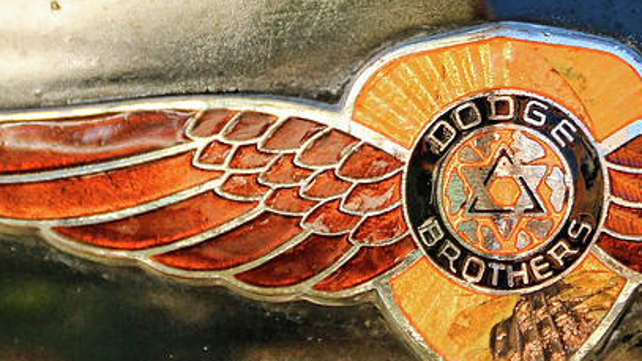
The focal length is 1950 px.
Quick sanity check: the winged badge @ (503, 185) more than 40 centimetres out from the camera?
no
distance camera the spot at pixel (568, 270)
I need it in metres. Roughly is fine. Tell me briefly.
Along the camera's viewing axis, the spot at pixel (568, 270) is 0.26 metres out.
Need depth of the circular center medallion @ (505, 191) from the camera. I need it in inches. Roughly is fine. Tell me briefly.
The circular center medallion @ (505, 191) is at a depth of 10 inches.
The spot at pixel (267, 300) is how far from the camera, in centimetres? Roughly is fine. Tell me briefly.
Relative to the camera, the spot at pixel (267, 300) sits at a depth of 27 centimetres.
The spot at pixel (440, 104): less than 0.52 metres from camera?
yes
